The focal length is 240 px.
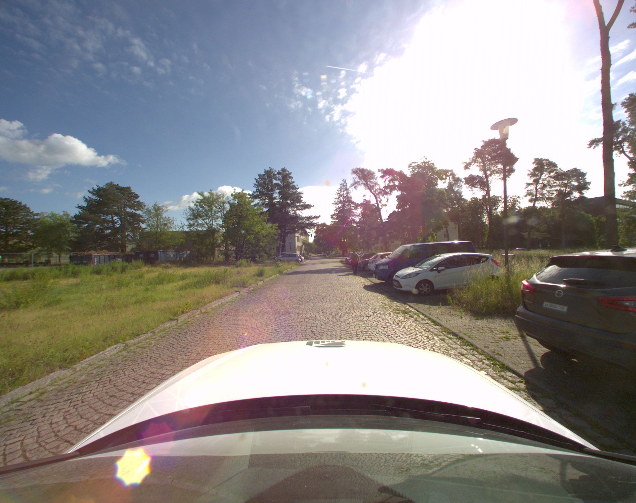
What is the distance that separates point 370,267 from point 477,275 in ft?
31.2

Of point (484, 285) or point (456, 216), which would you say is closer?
point (484, 285)

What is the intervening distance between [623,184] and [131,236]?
135m

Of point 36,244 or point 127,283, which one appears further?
point 36,244

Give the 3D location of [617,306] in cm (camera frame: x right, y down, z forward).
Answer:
(301, 57, 243)

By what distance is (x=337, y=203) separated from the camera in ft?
254

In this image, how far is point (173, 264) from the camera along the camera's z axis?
2594cm

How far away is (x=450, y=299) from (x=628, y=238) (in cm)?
10582

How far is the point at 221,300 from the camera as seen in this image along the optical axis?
809cm

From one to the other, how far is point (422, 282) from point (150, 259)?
28.0 metres

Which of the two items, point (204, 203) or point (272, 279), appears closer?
point (272, 279)

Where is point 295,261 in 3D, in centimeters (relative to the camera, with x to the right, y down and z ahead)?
(-371, 155, 3238)

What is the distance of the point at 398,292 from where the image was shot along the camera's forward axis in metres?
9.27

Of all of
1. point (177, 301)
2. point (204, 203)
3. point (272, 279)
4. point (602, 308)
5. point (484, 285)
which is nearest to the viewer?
point (602, 308)

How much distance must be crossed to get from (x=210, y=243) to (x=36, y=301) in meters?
24.7

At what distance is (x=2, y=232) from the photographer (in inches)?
2212

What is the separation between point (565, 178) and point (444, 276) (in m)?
61.7

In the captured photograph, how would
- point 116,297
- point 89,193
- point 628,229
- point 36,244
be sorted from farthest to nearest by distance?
point 628,229, point 36,244, point 89,193, point 116,297

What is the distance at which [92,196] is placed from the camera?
178 ft

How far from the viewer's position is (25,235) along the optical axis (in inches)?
2298

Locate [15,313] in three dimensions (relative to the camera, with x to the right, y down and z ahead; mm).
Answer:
(-8409, 1711, 6508)

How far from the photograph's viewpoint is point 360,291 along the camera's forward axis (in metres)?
9.44

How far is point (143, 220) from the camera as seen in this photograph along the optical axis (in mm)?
54421
